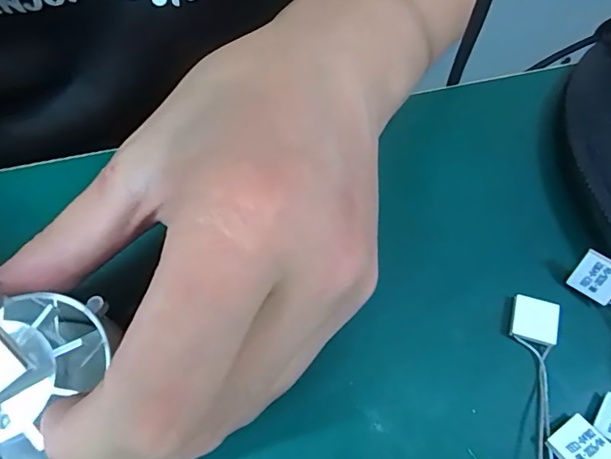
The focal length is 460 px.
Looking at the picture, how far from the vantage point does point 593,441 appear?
14.2cm

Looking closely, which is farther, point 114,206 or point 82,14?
point 82,14

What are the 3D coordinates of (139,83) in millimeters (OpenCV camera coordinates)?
(-89, -78, 252)

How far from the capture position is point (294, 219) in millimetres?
99

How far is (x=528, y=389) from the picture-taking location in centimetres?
15.6

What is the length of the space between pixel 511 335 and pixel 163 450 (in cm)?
12.7

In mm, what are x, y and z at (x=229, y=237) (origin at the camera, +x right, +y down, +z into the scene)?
(-15, 2, 94)

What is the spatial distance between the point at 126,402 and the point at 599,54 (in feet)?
0.812

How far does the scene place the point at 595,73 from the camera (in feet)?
0.682

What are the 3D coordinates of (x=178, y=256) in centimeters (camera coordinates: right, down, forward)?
(-2.6, 0.6, 9.6)

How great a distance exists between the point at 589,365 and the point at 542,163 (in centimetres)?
8.5

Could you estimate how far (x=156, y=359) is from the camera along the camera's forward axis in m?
0.087

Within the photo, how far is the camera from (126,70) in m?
0.247

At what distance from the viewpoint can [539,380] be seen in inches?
6.13

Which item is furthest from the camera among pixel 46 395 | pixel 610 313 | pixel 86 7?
pixel 86 7

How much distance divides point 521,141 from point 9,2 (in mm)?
237

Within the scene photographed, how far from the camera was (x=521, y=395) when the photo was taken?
0.156m

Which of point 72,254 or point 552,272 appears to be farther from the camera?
point 552,272

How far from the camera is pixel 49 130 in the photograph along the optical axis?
0.936ft

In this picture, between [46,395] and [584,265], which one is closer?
[46,395]

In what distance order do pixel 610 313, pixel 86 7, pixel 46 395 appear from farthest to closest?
1. pixel 86 7
2. pixel 610 313
3. pixel 46 395

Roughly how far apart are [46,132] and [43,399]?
217 mm

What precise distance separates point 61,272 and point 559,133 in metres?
0.196
